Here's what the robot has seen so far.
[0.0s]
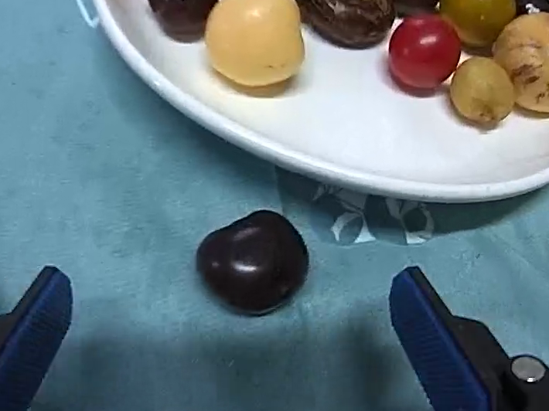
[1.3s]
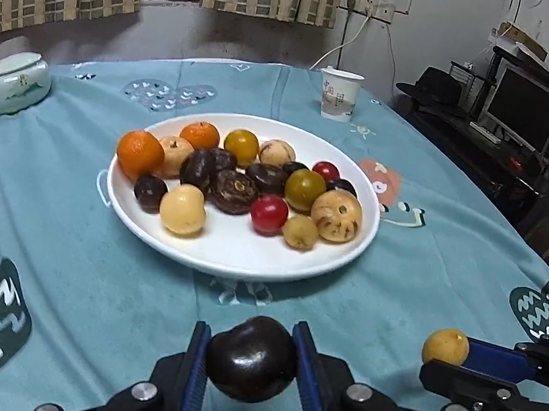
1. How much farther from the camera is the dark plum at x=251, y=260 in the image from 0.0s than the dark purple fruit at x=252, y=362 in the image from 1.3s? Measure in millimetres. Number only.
28
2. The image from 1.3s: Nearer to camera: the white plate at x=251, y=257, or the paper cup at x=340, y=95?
white plate
